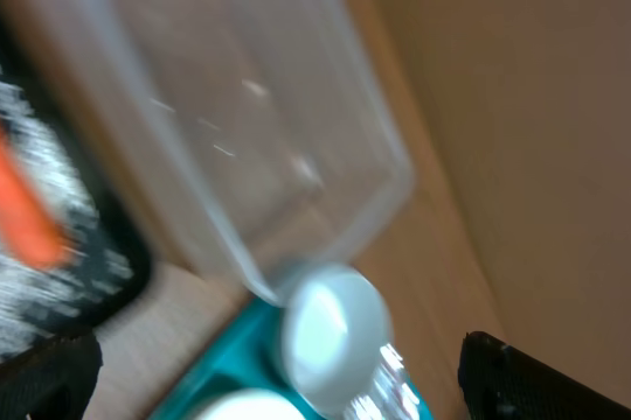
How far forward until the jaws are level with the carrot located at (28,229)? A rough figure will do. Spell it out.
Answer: Four inches
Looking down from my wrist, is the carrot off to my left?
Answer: Yes
